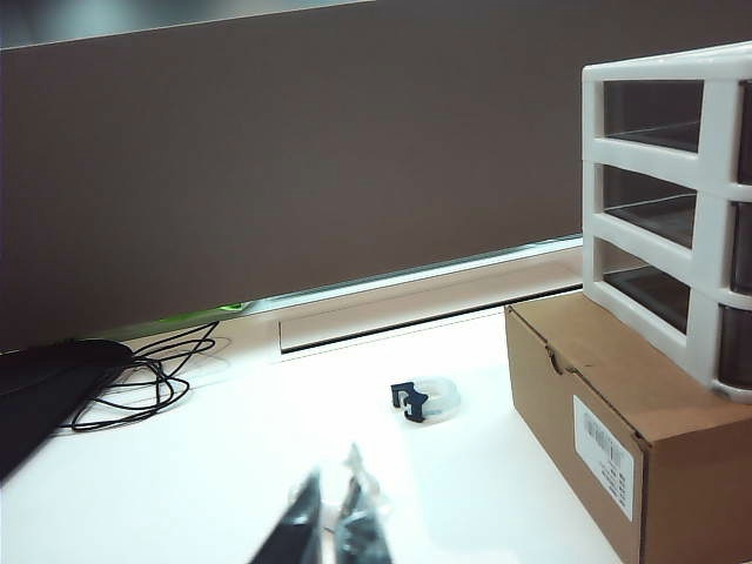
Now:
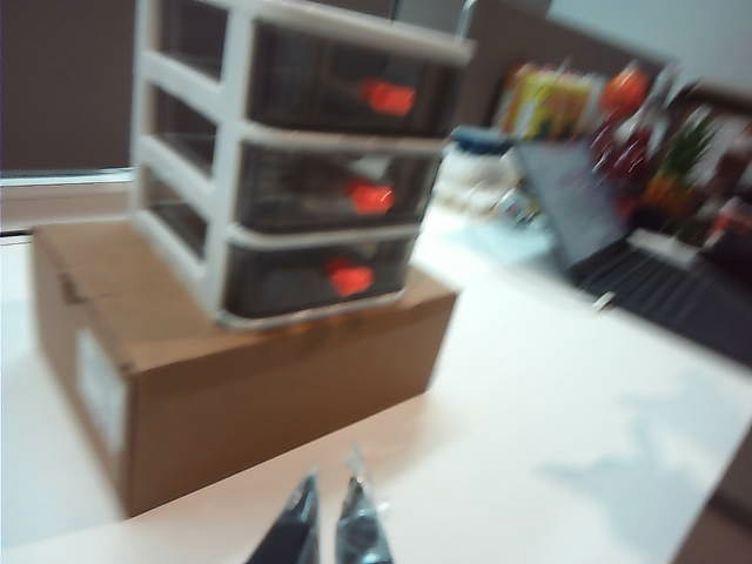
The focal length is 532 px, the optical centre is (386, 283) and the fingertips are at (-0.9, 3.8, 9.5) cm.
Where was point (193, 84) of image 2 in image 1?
[658, 158]
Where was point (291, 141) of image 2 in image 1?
out of view
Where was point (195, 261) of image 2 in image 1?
[672, 327]
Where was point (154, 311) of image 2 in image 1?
[643, 380]
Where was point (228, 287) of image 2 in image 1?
[721, 353]
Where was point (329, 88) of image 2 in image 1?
out of view
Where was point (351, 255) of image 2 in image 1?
out of view
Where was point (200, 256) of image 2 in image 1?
[678, 323]
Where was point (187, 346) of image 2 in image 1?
[691, 416]
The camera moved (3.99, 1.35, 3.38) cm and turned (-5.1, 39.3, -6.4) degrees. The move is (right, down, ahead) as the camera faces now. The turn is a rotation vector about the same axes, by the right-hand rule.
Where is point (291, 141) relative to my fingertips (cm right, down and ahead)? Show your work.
In image 1: out of view, so can't triangulate
Depth by eye ≈ 25.4 cm
Right of the camera = (x − centre x) × depth ÷ focal length = (291 − 386) × 25.4 ÷ 532 = -4.5 cm
Down from the camera = (y − centre y) × depth ÷ focal length = (141 − 283) × 25.4 ÷ 532 = -6.8 cm
Offset = (right, down, depth) − fingertips = (-4.5, -6.8, 25.4) − (-0.9, 3.8, 9.5) = (-3.6, -10.6, 15.9) cm
Between the fingers? no
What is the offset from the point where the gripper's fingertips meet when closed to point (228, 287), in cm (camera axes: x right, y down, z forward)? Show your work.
In image 1: (721, 353)
Lens distortion: small
With the camera's turn undone = (721, 353) rotated by (5.1, -39.3, 6.4) degrees = (314, 309)
Disparity in x = 314 − 228 = 86 px
Pixels from centre = 314 − 386 = -72 px
Depth = (focal length × move right − pixels from centre × move ahead) ÷ disparity = (532 × 3.99 − (-72) × 3.38) ÷ 86 = (2122.68 − (-243.36)) ÷ 86 = 2366.04 ÷ 86 = 27.5 cm
Right of the camera = (x − centre x) × depth ÷ focal length = (228 − 386) × 27.5 ÷ 532 = -8.2 cm
Down from the camera = (y − centre y) × depth ÷ focal length = (287 − 283) × 27.5 ÷ 532 = 0.2 cm
Offset = (right, down, depth) − fingertips = (-8.2, 0.2, 27.5) − (-0.9, 3.8, 9.5) = (-7.3, -3.6, 18.0) cm
Between the fingers? no
